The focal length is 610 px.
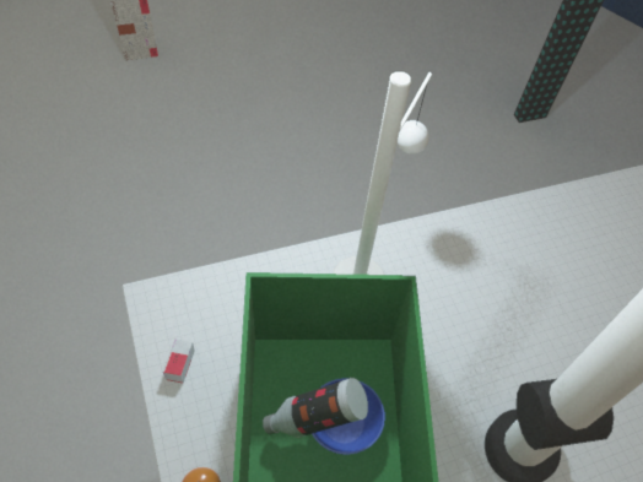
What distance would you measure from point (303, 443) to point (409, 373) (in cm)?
21.8

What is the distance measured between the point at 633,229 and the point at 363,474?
2.667 ft

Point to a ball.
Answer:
(412, 137)

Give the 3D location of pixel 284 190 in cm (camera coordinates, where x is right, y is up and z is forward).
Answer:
(-13.5, 18.4, 230.3)

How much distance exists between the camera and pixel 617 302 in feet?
3.936

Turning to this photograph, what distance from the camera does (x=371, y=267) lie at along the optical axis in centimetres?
119.6

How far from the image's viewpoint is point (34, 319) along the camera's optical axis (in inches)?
77.02

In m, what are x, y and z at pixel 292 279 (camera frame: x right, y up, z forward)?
(-0.043, -0.058, 0.938)

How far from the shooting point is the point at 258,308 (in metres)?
1.013

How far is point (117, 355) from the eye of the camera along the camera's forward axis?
1.903 m

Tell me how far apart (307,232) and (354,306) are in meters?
1.202

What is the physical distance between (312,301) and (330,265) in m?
0.223

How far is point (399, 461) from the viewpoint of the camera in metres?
0.995

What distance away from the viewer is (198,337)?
1.108 meters

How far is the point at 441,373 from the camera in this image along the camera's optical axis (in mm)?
1092

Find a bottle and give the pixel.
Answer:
[319,410]

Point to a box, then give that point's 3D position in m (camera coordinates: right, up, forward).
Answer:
(178, 361), at (-0.236, -0.201, 1.044)
